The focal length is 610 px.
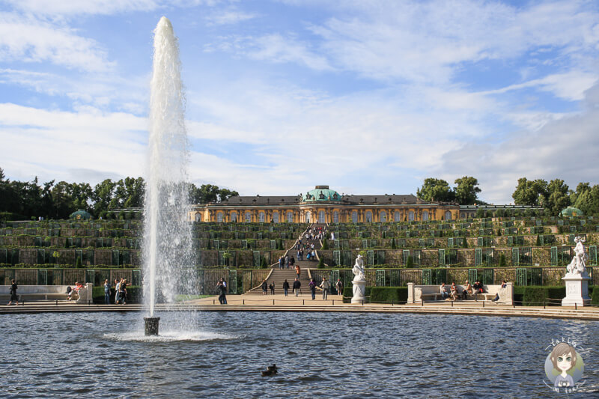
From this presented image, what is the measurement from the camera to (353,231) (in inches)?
2847

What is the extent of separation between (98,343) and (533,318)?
18750 mm

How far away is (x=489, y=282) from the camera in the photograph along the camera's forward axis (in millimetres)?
40781

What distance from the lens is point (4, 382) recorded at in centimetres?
1579

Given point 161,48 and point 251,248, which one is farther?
point 251,248

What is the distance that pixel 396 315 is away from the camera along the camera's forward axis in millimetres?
29781

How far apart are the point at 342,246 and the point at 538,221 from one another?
71.3ft

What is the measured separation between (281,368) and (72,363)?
620cm

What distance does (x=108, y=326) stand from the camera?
25984 mm

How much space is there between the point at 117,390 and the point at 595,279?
31.2 m

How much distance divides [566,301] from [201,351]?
20.6 m

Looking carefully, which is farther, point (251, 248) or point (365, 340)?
point (251, 248)

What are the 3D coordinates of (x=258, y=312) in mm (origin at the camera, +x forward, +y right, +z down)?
(31516, -2106, 5834)

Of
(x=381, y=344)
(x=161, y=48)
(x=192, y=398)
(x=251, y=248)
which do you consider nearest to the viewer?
(x=192, y=398)

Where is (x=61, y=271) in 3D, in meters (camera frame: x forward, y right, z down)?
(42.97, -16.78, 5.06)

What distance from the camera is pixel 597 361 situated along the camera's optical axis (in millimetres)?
17266

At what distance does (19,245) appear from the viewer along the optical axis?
53.9 metres

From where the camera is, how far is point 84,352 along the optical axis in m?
19.7

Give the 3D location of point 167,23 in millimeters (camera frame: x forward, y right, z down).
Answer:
(24672, -5339, -7108)

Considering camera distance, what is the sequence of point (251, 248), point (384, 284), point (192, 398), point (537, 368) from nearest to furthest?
1. point (192, 398)
2. point (537, 368)
3. point (384, 284)
4. point (251, 248)

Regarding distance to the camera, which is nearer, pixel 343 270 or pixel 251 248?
pixel 343 270

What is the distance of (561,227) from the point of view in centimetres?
5628

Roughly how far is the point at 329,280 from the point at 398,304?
37.9ft
